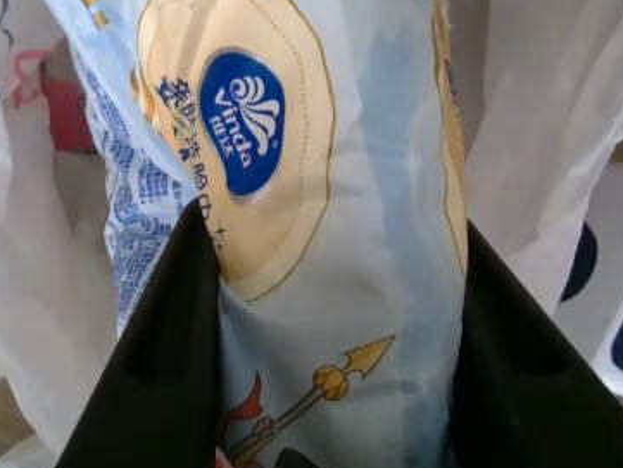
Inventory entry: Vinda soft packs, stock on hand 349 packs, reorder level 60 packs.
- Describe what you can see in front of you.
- A pale blue soft pack with a cream panel and a dark blue Vinda logo sits between your two black gripper fingers. A cartoon hand holding a golden-tipped spear is printed on it. White plastic bags and other partly visible items surround it.
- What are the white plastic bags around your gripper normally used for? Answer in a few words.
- Carrying or holding items
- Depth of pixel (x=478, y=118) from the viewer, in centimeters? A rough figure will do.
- 26 cm
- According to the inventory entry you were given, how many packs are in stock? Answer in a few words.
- 349 packs
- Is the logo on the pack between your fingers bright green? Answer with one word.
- No
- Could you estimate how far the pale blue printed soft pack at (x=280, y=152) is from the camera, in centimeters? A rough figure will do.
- 8 cm
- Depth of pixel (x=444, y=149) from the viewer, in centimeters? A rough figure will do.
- 8 cm
